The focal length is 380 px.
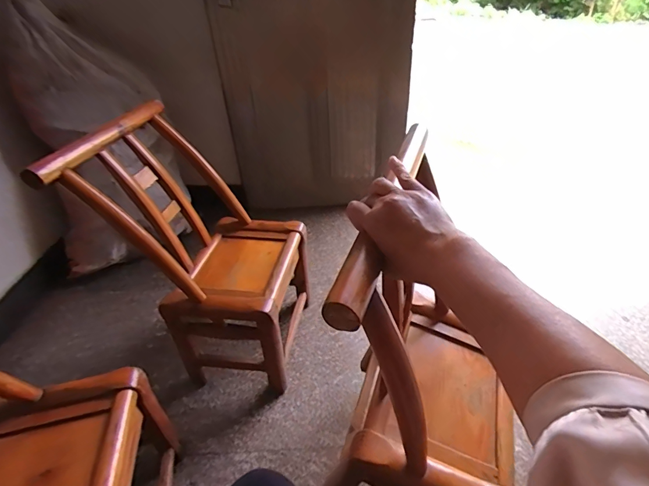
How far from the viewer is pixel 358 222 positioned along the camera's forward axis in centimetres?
39.2

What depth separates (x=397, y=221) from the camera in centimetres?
35.8

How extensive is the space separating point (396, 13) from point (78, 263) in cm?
155.8

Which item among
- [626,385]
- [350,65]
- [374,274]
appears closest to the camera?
[626,385]

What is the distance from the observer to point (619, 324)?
3.879 feet

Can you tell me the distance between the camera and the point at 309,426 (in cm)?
101.1

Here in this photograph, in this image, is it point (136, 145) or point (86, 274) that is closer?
point (136, 145)

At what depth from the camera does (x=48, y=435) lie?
733 millimetres

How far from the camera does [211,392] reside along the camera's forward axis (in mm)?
1118

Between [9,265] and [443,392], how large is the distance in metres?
1.578

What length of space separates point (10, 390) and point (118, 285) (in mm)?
823

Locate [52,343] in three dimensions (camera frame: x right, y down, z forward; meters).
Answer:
(-0.853, 0.320, 1.303)

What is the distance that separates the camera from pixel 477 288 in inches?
11.44

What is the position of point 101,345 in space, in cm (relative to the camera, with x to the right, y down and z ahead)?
(-71.2, 33.2, 131.0)

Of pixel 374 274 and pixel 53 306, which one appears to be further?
pixel 53 306

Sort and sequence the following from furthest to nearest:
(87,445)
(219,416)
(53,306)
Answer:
(53,306) > (219,416) > (87,445)

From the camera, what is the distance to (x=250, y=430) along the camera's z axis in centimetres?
101.9

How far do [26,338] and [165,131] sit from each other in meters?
0.838

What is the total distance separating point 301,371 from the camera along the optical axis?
3.773 feet

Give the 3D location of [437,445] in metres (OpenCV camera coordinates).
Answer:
(0.185, 0.328, 0.596)

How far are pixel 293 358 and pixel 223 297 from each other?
0.367 metres

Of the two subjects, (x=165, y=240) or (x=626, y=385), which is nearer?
(x=626, y=385)

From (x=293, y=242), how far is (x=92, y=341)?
0.761 metres
